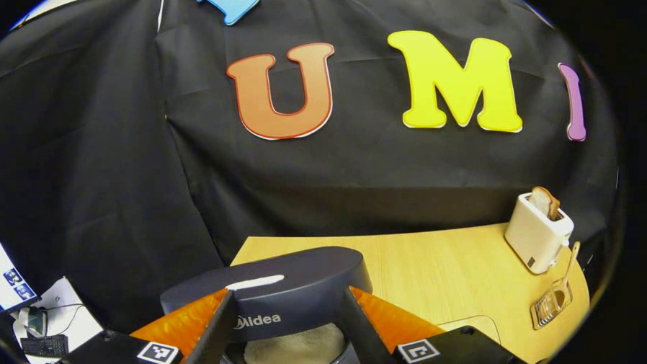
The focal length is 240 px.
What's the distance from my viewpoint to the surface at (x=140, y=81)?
The depth is 53.5 centimetres.
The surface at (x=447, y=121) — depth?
Roughly 47.9 centimetres.
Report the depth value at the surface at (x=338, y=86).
Around 53.5 centimetres.
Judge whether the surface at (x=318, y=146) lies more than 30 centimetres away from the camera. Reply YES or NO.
YES
